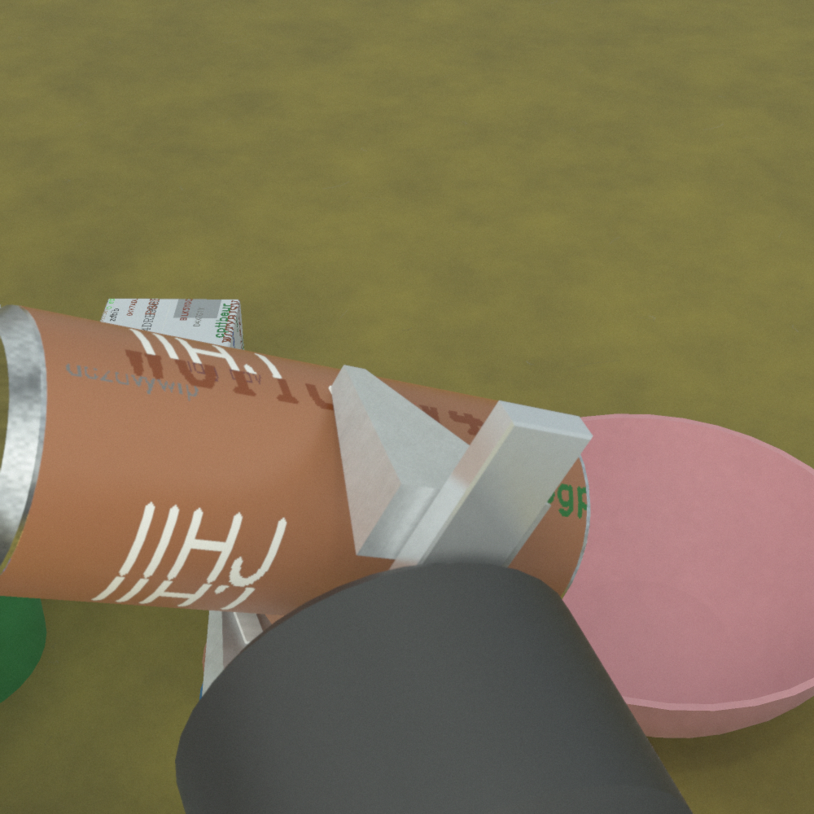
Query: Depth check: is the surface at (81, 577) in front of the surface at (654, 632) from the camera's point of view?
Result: Yes.
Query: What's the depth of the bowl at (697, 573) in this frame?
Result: Around 578 millimetres.
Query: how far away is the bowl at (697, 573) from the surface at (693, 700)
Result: Around 72 millimetres.
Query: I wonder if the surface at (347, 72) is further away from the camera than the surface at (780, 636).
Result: Yes.
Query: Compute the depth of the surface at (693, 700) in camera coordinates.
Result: Around 521 millimetres.
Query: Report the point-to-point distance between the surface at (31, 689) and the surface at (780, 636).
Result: Around 303 millimetres.
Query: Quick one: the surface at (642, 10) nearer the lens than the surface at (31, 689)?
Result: No.
